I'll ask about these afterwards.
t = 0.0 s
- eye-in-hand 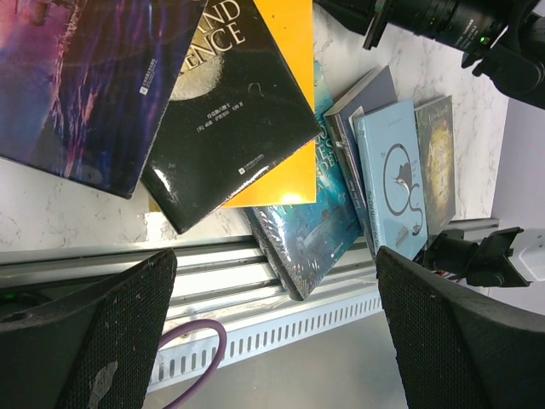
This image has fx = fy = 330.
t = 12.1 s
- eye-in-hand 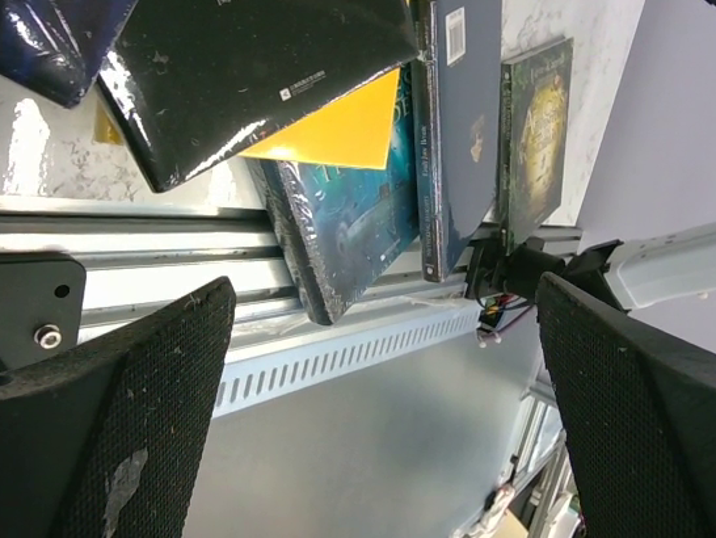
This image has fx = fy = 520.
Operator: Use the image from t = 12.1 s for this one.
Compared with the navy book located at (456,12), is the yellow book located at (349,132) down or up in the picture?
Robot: down
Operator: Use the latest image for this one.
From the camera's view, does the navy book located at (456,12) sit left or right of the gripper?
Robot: right
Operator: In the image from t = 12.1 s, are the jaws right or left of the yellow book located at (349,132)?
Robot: right
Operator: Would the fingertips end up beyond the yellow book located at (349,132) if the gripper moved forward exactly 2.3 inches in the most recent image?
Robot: Nope
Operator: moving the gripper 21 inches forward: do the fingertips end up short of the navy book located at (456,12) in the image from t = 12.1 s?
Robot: Nope
